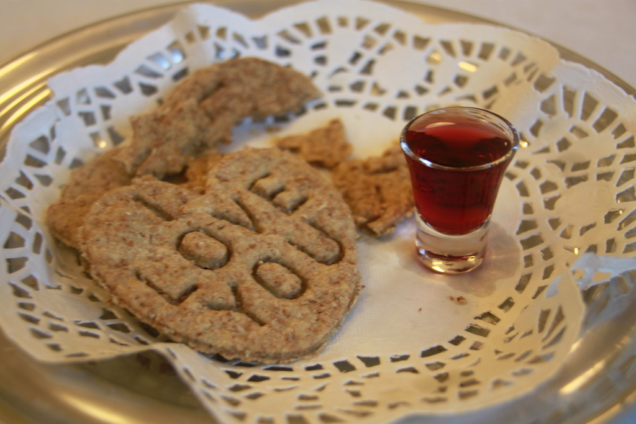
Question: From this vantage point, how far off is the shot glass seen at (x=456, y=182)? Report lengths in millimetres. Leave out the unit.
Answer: 206

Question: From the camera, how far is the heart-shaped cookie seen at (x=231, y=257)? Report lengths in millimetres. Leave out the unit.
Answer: 206

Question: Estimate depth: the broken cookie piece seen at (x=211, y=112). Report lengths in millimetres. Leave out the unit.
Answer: 254

